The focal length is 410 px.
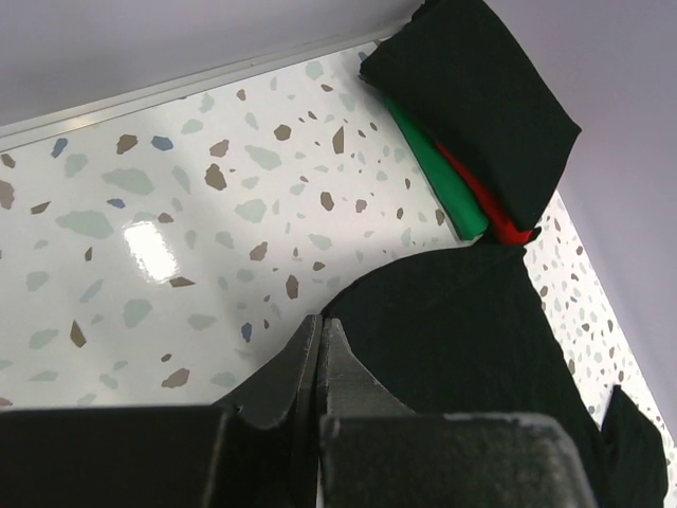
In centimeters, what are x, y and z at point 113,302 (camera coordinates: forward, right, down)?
(29.2, -16.5, 3.2)

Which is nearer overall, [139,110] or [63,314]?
[63,314]

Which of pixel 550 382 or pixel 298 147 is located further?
pixel 550 382

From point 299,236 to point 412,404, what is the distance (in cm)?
20.0

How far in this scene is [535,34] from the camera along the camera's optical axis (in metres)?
0.57

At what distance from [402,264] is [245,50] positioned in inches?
9.63

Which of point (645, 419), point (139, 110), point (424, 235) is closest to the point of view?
point (139, 110)

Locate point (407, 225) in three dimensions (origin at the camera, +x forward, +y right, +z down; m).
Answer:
(0.447, 0.068, -0.034)

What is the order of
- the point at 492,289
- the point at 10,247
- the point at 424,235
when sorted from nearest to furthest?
1. the point at 10,247
2. the point at 424,235
3. the point at 492,289

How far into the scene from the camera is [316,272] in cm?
38.1

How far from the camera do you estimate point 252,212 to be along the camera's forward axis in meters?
0.36

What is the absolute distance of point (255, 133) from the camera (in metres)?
0.37

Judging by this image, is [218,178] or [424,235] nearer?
[218,178]

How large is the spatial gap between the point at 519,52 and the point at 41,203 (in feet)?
1.69

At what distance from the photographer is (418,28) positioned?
43.5cm

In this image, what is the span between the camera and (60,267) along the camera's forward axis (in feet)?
0.92

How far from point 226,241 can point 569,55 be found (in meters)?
0.53

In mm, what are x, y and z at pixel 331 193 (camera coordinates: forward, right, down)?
(404, -13, -63)

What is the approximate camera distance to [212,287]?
12.98 inches

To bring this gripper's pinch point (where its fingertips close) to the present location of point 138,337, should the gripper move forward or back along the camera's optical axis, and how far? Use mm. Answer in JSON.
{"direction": "forward", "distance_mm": 149}

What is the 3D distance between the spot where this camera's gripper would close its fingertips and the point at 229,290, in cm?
20.7

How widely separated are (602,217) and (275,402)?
684 millimetres

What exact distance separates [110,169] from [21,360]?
142mm

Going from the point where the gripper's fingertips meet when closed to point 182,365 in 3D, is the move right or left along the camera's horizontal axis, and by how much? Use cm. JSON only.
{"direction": "left", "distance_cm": 11.5}

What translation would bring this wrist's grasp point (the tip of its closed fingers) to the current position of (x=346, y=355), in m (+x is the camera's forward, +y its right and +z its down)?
(-0.043, 0.008, 0.000)

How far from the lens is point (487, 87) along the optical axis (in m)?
0.45

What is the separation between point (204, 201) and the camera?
1.106ft
